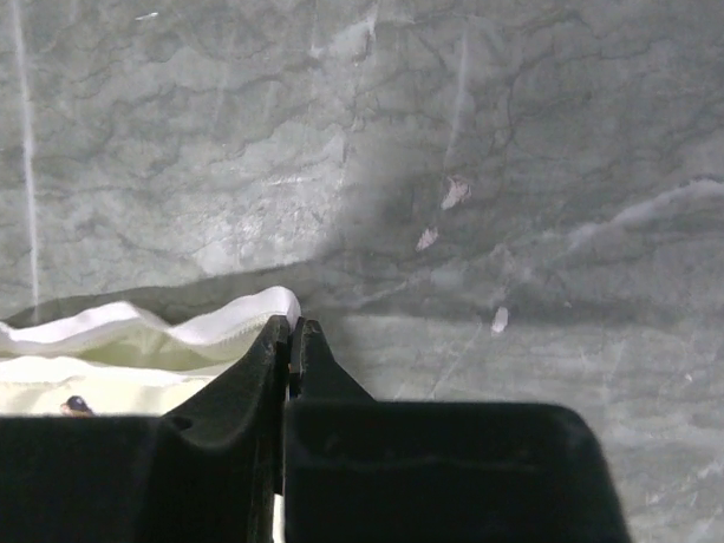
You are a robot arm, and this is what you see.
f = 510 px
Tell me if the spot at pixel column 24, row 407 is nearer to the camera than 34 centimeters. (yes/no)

Yes.

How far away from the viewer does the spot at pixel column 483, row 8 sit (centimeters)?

Approximately 11.0 centimeters.

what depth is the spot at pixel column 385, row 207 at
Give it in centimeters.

The camera is 13.7 centimeters from the spot at pixel column 385, row 207.

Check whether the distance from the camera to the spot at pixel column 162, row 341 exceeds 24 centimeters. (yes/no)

No.

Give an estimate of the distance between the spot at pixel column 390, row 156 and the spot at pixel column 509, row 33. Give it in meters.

My estimate is 0.038 meters.

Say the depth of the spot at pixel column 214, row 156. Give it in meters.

The depth is 0.141 meters.

